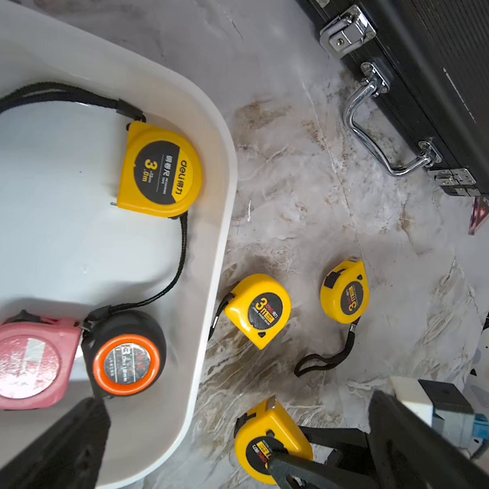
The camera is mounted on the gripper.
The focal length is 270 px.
What vertical jog, in the end effector's frame, puts the fingertips in line with the black case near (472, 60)? No need to be exact.
121 mm up.
Give me the side offset to the black case, measured from the fingertips. No need to be exact.
Best guess: 200 mm to the right.
Can you tell how far the black case is from the camera? No need to be exact.
Roughly 235 mm.
